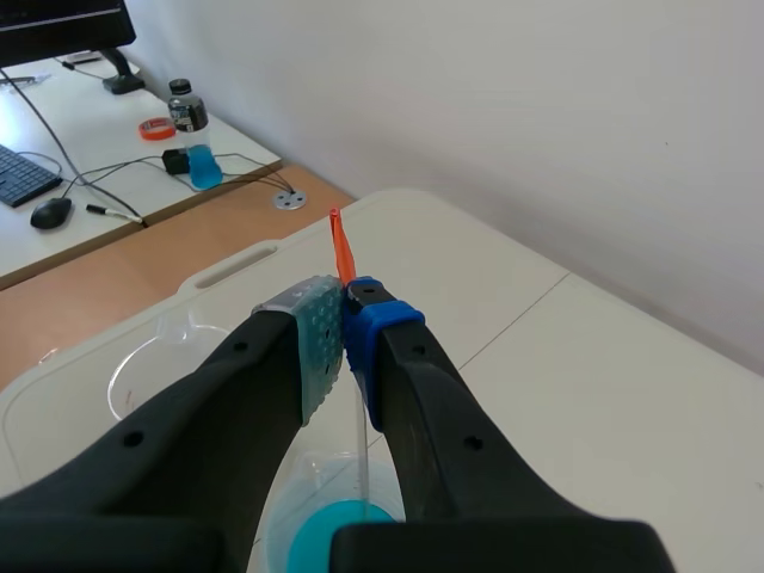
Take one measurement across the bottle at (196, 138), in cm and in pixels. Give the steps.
True span ≈ 22.6 cm
Edges: (177, 78), (212, 186)
Span in the image = √((212 - 177)² + (186 - 78)²) = 114 px
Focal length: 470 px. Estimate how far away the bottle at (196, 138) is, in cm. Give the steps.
Depth = focal length · true span / span in the image = 470 · 22.6 / 114 = 93.2 cm
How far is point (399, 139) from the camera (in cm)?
83.5
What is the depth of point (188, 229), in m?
0.939
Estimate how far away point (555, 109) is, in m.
0.601
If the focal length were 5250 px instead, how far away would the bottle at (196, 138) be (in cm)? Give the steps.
Depth = focal length · true span / span in the image = 5250 · 22.6 / 114 = 1040.8 cm
